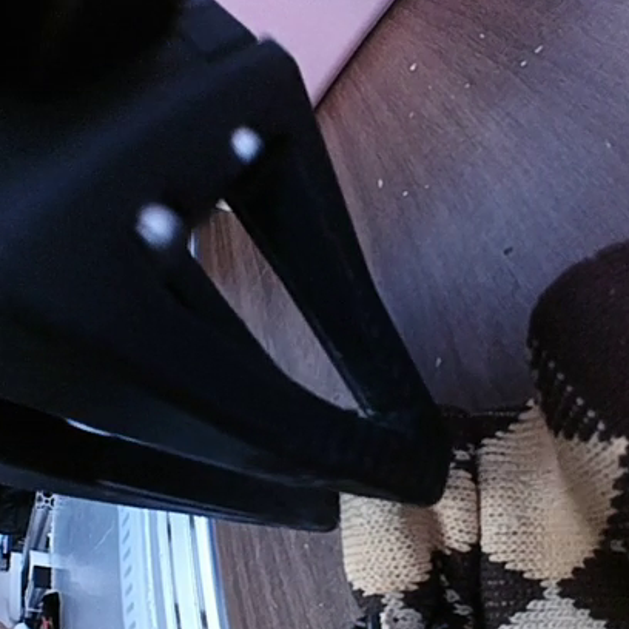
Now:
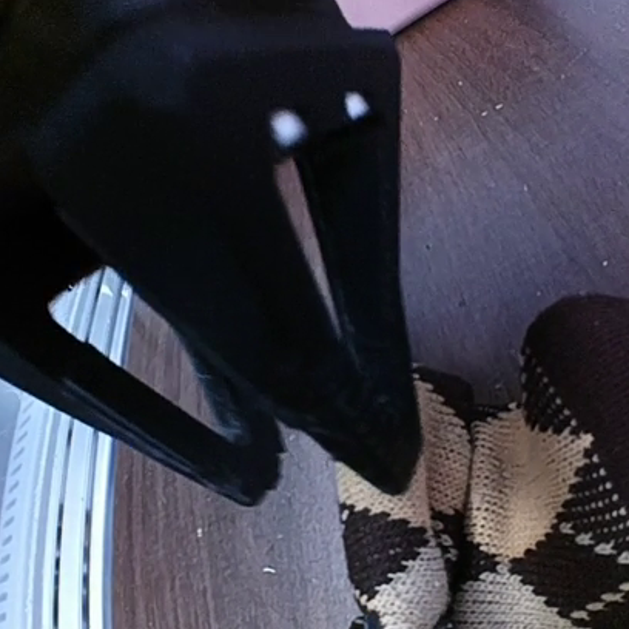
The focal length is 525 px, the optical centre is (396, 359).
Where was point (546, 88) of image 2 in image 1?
[589, 11]
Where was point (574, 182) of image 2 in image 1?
out of view
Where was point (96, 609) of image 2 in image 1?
out of view
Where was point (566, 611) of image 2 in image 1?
moved
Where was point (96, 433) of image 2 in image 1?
[193, 530]
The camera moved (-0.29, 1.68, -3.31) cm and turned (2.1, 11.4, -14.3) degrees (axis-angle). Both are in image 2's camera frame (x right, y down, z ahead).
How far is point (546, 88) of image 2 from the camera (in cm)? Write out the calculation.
In image 1: (589, 11)
Lens distortion: too large to triangulate
Estimated depth ≈ 15.5 cm
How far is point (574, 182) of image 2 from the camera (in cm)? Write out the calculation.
In image 1: out of view, so can't triangulate
Estimated depth ≈ 13.2 cm
